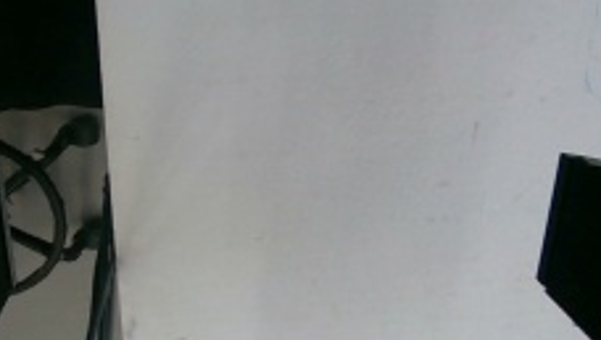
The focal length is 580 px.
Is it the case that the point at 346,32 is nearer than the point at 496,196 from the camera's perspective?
Yes

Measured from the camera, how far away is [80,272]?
1.19 meters

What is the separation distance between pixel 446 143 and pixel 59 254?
829mm

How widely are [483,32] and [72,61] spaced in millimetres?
299

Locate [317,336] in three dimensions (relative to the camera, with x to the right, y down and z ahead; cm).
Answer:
(1.1, 12.4, 44.3)

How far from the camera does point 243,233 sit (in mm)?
398

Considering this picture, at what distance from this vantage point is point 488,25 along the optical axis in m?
0.36

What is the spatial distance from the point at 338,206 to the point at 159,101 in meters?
0.14

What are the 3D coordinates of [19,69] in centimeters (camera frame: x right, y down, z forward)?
(-21.7, -7.7, 41.4)

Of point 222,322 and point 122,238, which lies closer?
point 122,238

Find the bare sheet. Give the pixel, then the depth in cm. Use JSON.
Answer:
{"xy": [341, 90], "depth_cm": 36.6}

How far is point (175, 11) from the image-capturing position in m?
0.33

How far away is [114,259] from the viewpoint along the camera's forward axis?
393mm

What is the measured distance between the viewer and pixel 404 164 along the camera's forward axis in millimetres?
394

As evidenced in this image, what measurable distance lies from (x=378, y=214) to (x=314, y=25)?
0.14 m

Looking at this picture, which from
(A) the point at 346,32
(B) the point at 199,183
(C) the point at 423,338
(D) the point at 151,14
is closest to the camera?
(D) the point at 151,14

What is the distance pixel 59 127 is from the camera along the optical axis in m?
1.05

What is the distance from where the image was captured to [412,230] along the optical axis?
415 millimetres
